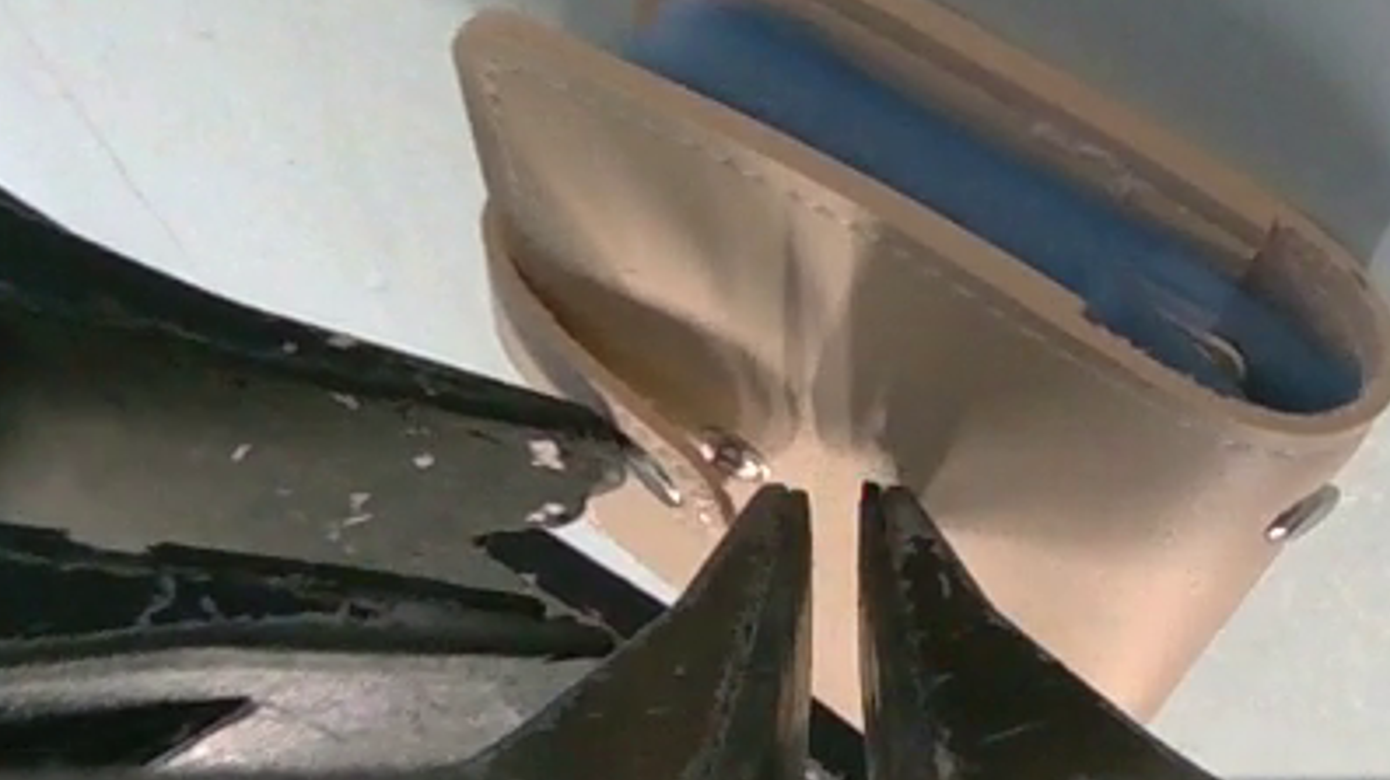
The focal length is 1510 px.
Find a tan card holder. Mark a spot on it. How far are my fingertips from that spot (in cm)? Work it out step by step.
Where the fingertips would meet: pixel (833, 512), depth ≈ 14.9 cm
Tan card holder: pixel (800, 334), depth ≈ 13.2 cm
Ahead = object depth - fingertip depth = 13.2 - 14.9 = -1.7 cm
Right of the fingertips ≈ -0.3 cm
Down from the fingertips ≈ -1.8 cm
Straight-line distance = sqrt(ahead^2 + right^2 + down^2) = sqrt((-1.7)^2 + (-0.3)^2 + (-1.8)^2) = 2.5 cm
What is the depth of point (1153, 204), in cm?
11.8
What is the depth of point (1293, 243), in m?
0.114
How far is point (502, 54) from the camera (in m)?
0.126
